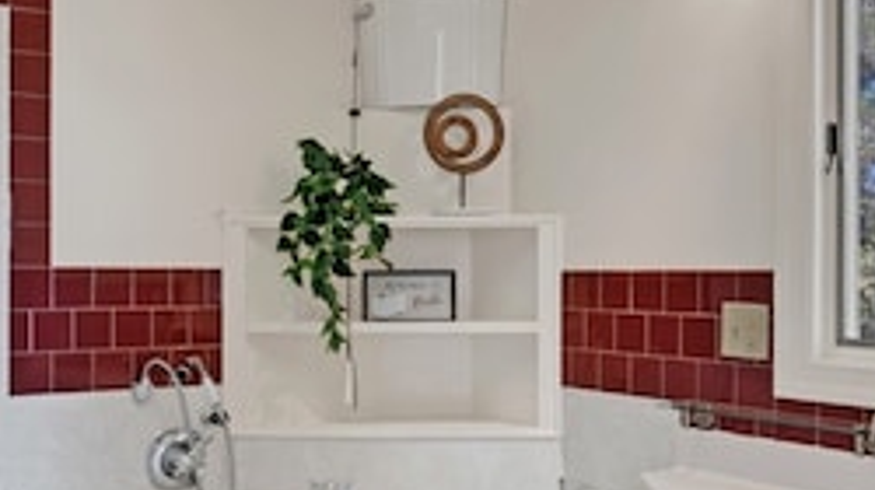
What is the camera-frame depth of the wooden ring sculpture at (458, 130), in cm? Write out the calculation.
Edge pixels: (463, 92), (463, 179)
Real span across the line of sight ≈ 26.8 cm
Apparent span = 179 − 92 = 87 px
Focal length ≈ 1040 px
Distance from the camera = focal length × real span ÷ apparent span = 1040 × 26.8 ÷ 87 = 320.4 cm
